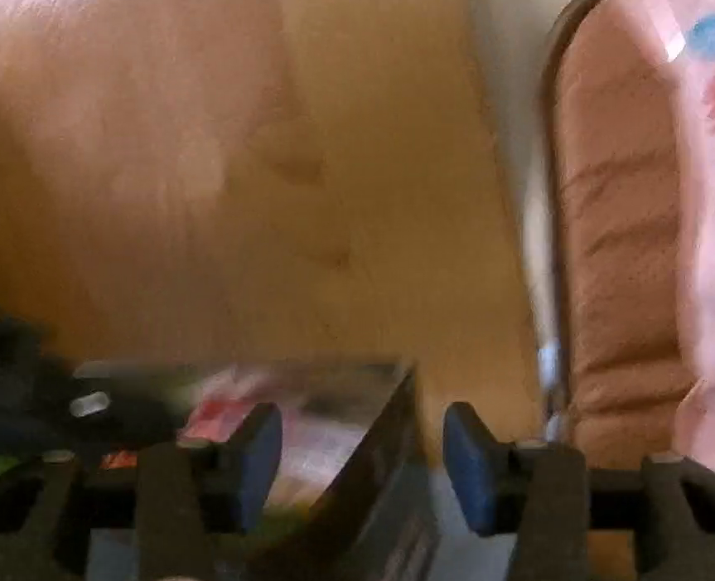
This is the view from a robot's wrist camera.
Q1. Is it more than 80cm from the camera to the point at x=89, y=333? (Y/N)
A1. N

Q2. the depth at the point at x=55, y=93? Reply in plain English.
A2. In camera coordinates, the point at x=55, y=93 has a depth of 35.5cm.

Q3. At what distance from the camera does the point at x=565, y=358 appear? Reply in plain English.
A3. The picture puts the point at x=565, y=358 at a depth of 31.7cm.

